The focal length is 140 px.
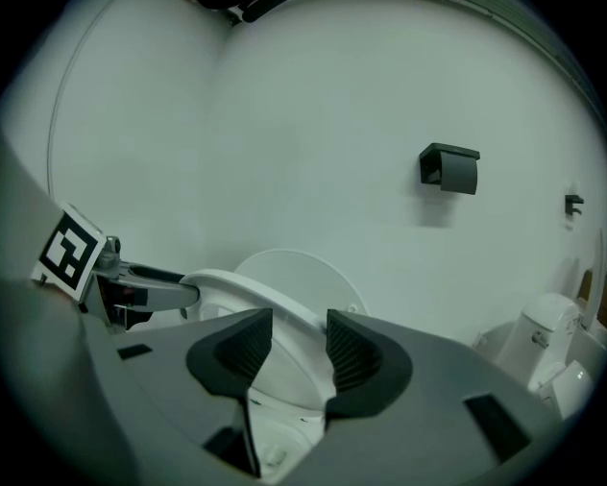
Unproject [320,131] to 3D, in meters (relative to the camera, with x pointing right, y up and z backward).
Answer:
(0.062, 0.410, -0.447)

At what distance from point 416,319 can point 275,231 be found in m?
0.674

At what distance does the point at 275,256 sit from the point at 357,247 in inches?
12.76

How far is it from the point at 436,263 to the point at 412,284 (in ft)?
0.374

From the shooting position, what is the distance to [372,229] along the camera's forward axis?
45.9 centimetres

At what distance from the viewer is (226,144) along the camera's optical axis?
59.1cm

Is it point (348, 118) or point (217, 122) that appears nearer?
point (348, 118)

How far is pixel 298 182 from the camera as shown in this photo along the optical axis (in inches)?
20.24

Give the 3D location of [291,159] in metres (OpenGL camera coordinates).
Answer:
(-0.046, 0.317, -0.504)

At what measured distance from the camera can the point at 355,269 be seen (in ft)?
1.643

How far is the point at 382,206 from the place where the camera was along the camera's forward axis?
434 millimetres

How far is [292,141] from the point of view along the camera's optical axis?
488 mm

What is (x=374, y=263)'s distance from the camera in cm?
47.5

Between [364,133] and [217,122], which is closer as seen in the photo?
[364,133]

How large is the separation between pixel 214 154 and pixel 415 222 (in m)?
0.964

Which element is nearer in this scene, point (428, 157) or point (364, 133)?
point (428, 157)

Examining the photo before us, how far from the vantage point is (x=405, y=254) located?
434 millimetres

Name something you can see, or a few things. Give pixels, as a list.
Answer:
- black holder [449, 168]
